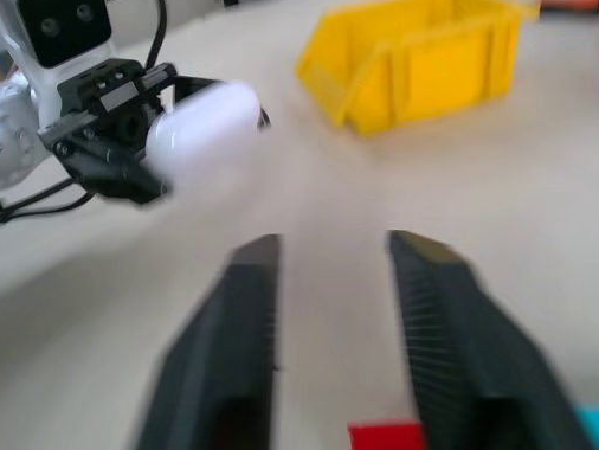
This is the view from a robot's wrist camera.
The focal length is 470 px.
Order the spot at pixel 185,155 and the spot at pixel 113,58 by distance to the camera: which is closest? The spot at pixel 185,155.
I want to know how far the spot at pixel 391,140 is from the camera. Roughly is fine. 407 mm.
How far is the spot at pixel 313,134 from where the picture was taken? Roughly is fine. 435 mm.
For the spot at pixel 194,124 and the spot at pixel 385,52, whose distance to the camera is larger? The spot at pixel 385,52.
What is the depth value of the spot at pixel 432,442? Roughly is fine. 71 mm.
